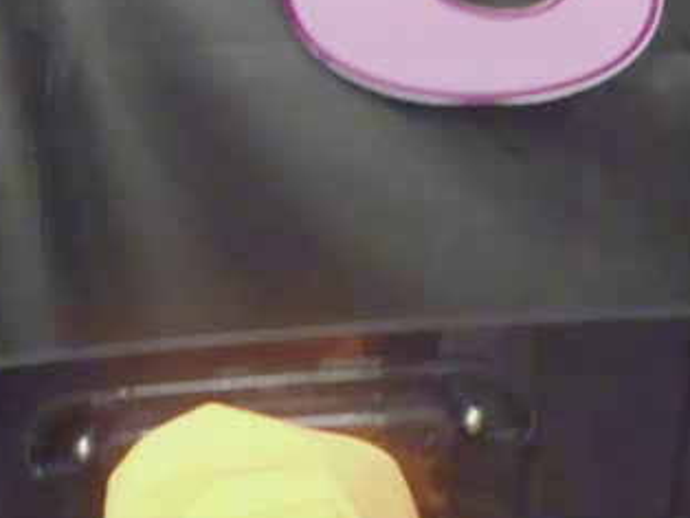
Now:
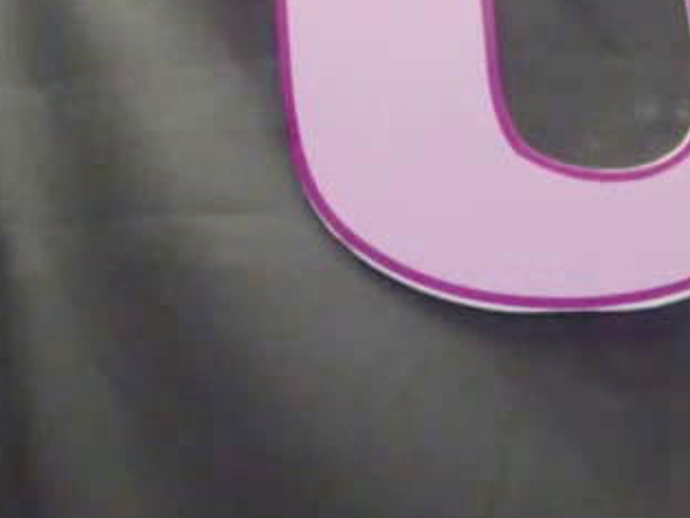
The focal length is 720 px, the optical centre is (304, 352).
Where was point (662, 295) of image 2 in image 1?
[543, 93]
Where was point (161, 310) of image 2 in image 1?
[199, 111]
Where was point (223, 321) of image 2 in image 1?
[242, 116]
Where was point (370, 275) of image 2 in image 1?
[341, 81]
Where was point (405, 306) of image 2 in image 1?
[367, 101]
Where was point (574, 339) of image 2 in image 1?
[481, 122]
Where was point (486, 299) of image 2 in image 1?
[420, 95]
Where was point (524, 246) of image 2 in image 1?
[444, 62]
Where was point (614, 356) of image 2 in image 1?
[510, 134]
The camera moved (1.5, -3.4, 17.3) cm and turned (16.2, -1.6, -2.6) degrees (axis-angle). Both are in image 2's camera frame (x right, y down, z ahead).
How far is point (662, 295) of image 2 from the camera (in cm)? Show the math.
Same point in image 1: (543, 93)
Lens distortion: too large to triangulate
Estimated depth ≈ 31.3 cm
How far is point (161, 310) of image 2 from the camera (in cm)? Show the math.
Same point in image 1: (199, 111)
Lens distortion: too large to triangulate
Estimated depth ≈ 34.2 cm
